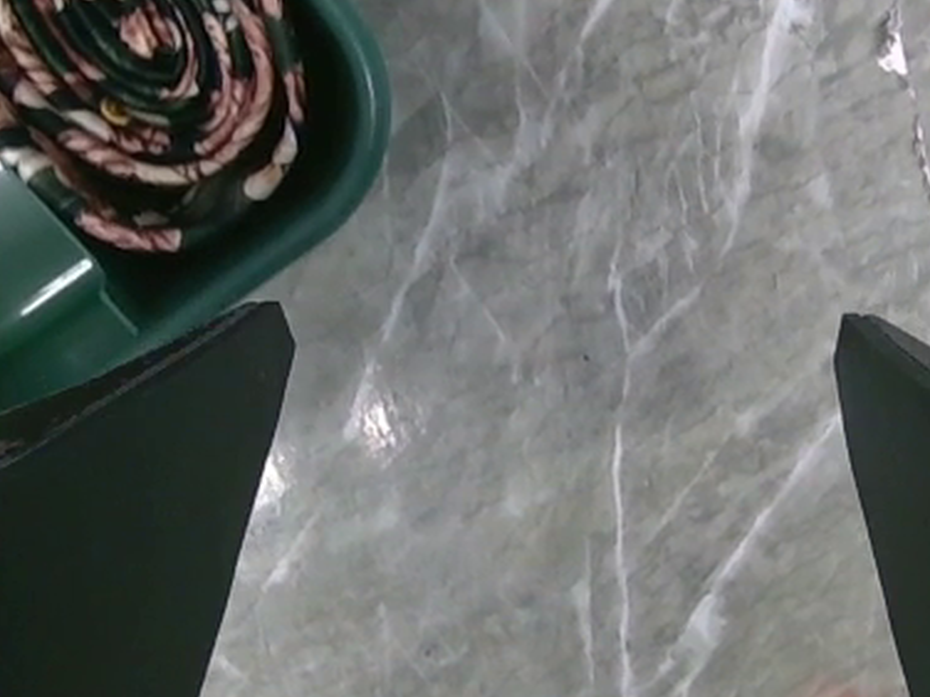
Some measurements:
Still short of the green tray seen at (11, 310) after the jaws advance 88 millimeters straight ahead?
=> No
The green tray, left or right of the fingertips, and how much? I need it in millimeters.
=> 136 millimeters left
